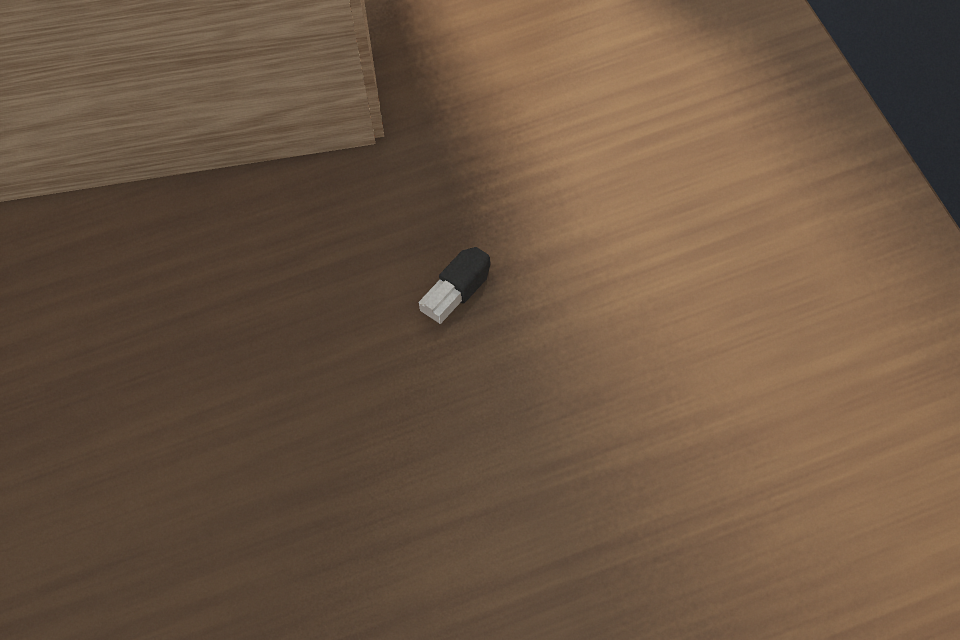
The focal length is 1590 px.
(1) The plug @ (456,283) — depth, in mm? Answer in a sentence.
Solution: The camera is separated from the plug @ (456,283) by 682 millimeters.
(2) Work out how far pixel (579,502) is from the camera's viewpoint. I need it in mm. Answer in a sentence.
Solution: In this image, the depth of pixel (579,502) is roughly 641 millimeters.
(3) quick check: pixel (952,567) or pixel (230,146) closer to cam? Answer in a sentence.
Solution: Weighing pixel (952,567) against pixel (230,146) for camera distance, the nearer is pixel (952,567).
